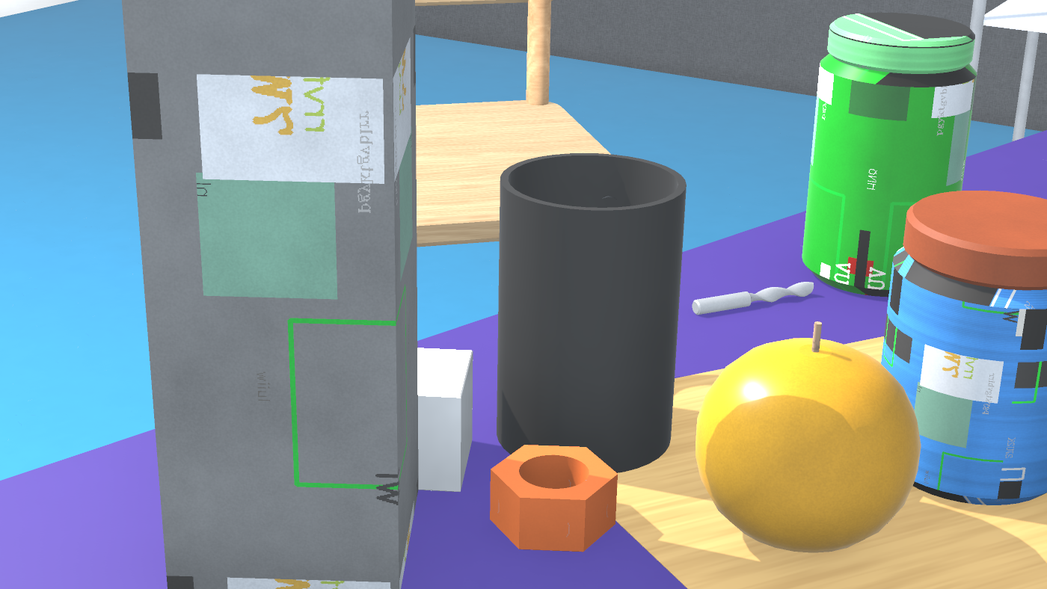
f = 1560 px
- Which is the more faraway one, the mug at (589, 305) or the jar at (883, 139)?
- The jar is the more distant one.
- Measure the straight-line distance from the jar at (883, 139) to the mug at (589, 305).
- My estimate is 231 millimeters.
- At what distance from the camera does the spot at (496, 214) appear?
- Around 1532 millimeters.
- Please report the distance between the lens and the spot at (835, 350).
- Roughly 523 millimeters.
